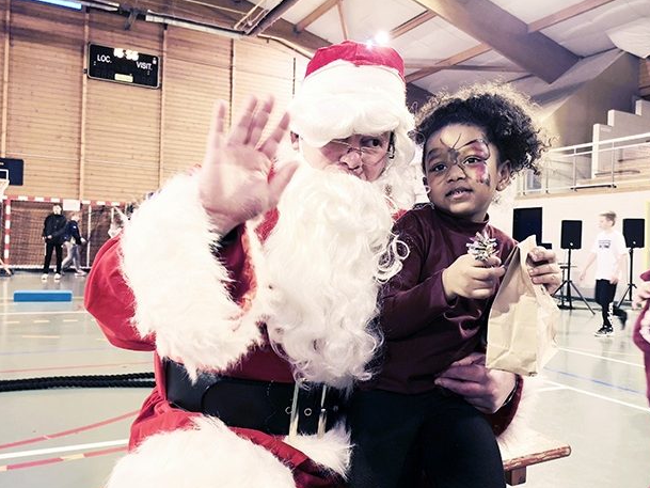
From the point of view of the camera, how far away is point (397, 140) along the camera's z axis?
1.35m

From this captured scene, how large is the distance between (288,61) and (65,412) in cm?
1233

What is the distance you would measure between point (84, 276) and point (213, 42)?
6.30 metres

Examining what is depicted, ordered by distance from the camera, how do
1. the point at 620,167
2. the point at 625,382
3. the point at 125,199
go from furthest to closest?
the point at 125,199 > the point at 620,167 > the point at 625,382

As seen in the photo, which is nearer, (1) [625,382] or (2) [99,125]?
(1) [625,382]

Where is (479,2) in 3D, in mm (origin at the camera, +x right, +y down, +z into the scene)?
(3256, -5072, 11633)

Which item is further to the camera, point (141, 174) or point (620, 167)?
point (141, 174)

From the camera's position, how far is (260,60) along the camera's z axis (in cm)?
1399

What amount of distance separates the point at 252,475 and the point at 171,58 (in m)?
13.6

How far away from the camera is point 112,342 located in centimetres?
118

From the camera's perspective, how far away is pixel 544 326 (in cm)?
112

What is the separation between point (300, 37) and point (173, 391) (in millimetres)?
14254

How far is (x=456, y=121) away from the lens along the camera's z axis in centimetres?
136

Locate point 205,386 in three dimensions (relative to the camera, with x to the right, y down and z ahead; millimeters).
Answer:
(-235, 279, 1096)

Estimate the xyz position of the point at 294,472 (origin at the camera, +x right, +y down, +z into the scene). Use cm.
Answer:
(-6, 45, 110)

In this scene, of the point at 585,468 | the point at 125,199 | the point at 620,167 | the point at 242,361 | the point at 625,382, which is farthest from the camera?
the point at 125,199

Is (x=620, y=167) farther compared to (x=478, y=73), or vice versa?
(x=478, y=73)

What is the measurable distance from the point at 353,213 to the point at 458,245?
27cm

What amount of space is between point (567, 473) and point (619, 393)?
5.59ft

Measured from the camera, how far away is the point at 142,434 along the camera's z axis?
45.3 inches

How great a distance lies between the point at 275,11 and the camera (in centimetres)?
1174

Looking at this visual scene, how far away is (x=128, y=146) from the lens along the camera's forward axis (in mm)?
12770

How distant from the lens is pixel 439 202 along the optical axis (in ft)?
4.30
